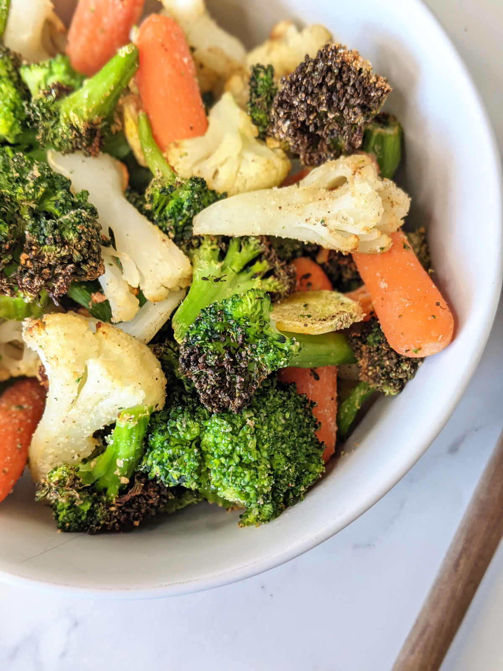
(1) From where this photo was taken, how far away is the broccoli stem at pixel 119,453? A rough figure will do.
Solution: around 20 centimeters
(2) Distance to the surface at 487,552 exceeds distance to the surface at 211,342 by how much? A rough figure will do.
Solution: around 3 centimeters
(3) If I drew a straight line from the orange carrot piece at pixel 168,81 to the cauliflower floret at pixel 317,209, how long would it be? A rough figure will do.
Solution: around 6 centimeters
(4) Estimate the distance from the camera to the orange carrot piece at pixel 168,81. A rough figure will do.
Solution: around 21 centimeters
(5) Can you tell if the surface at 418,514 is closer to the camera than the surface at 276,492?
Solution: no
